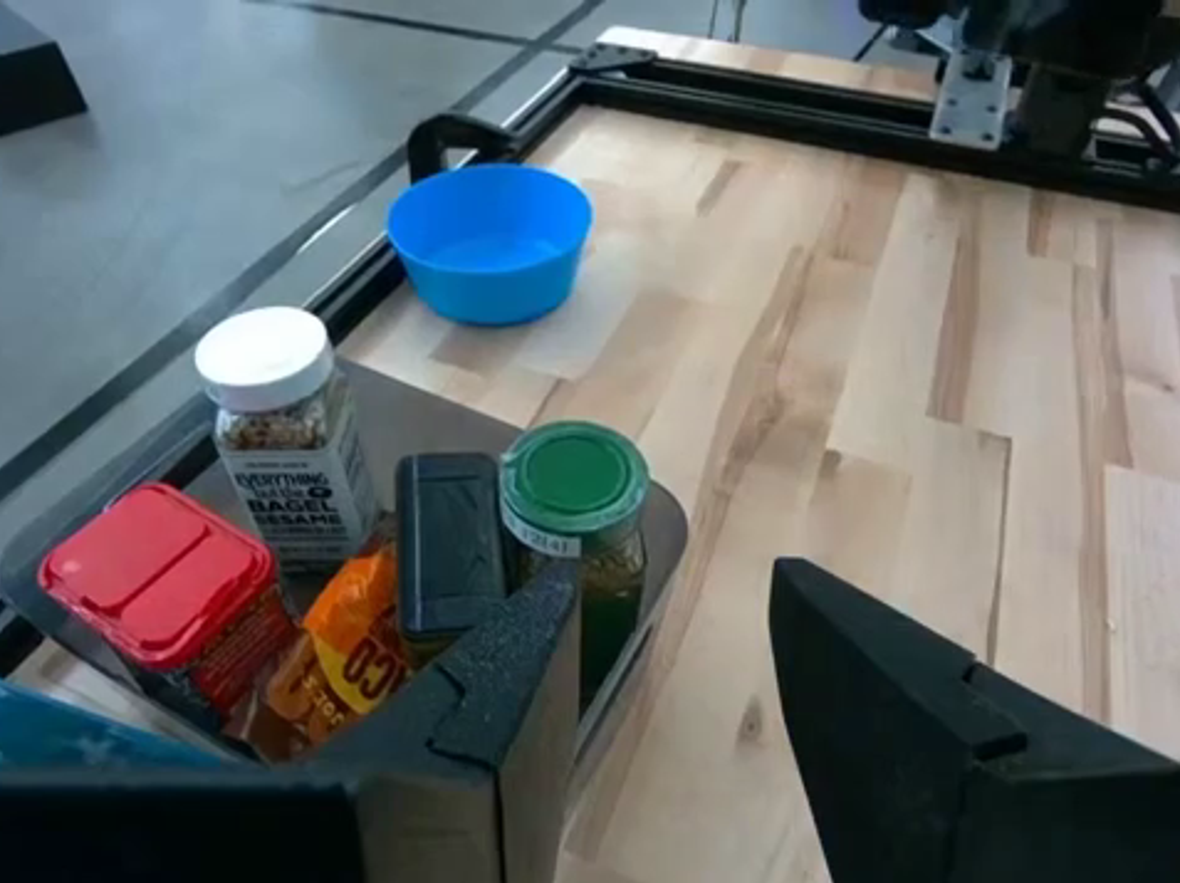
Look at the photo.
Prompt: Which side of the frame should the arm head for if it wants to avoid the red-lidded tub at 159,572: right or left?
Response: right

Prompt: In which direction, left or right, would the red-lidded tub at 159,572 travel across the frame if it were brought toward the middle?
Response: right

